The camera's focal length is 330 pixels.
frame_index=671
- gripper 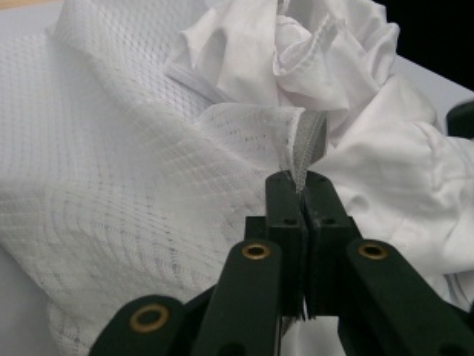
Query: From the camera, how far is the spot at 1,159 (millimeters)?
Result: approx. 214 mm
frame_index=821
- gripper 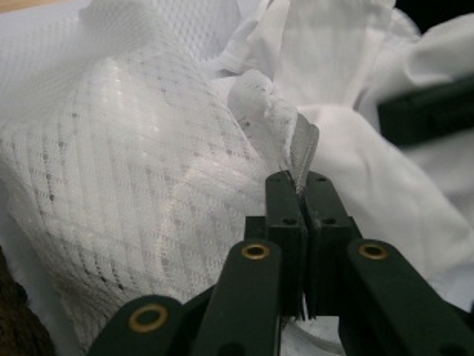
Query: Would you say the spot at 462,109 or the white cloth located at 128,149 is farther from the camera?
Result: the white cloth located at 128,149
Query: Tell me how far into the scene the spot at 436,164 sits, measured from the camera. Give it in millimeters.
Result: approx. 141 mm
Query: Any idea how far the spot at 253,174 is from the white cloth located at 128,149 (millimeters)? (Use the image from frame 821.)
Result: approx. 55 mm
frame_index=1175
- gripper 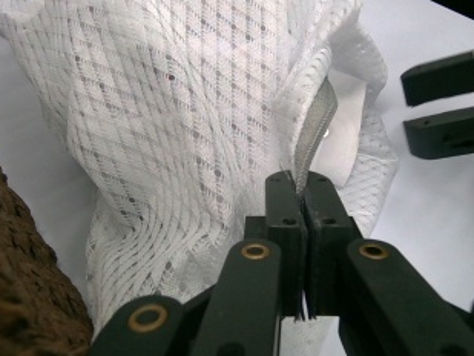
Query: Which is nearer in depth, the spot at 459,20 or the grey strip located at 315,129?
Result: the grey strip located at 315,129
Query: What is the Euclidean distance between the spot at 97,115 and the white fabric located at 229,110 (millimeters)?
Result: approx. 45 mm
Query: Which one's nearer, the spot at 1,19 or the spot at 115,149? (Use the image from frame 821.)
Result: the spot at 115,149
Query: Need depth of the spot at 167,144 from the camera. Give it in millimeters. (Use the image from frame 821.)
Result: approx. 151 mm
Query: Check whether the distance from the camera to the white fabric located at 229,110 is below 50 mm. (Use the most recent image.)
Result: no
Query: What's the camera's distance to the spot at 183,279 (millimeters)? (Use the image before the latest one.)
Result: approx. 123 mm
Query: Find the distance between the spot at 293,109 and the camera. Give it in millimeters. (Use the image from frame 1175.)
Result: approx. 114 mm
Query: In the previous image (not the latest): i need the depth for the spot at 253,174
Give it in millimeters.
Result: approx. 138 mm
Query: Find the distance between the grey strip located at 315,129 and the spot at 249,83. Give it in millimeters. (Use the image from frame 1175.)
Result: approx. 30 mm
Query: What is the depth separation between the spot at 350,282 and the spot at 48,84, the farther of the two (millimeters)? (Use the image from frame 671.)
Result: approx. 199 mm
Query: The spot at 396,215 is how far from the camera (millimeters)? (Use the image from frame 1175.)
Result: approx. 183 mm
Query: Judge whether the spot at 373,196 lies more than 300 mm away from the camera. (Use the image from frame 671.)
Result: no
